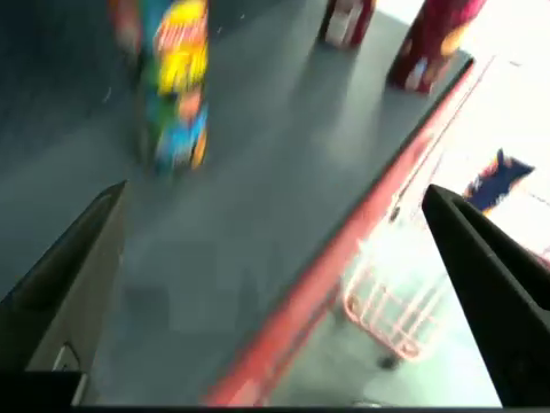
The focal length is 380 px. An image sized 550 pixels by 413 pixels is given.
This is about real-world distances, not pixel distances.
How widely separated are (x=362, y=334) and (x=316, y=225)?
39.10 inches

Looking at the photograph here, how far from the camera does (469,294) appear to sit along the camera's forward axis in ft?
0.344

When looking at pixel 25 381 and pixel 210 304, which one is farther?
pixel 210 304

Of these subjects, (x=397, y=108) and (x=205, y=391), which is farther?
(x=397, y=108)

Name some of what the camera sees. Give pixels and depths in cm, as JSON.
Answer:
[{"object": "green can", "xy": [173, 93], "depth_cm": 29.4}]

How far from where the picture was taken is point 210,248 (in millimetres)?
342

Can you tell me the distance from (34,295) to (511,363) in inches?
4.30

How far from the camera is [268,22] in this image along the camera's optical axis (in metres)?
0.562

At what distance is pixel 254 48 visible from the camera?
52.1 cm

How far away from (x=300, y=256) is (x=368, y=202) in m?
0.103

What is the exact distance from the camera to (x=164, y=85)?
28.5cm

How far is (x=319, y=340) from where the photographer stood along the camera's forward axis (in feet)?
3.919

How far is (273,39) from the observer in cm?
53.9

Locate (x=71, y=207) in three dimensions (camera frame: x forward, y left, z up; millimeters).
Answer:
(344, 194, -1)

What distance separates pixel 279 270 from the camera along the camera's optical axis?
340 mm

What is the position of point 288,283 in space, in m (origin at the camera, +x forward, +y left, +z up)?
(0.335, -0.012, -0.070)

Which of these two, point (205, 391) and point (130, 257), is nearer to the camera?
point (205, 391)

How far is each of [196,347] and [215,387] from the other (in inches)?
1.33
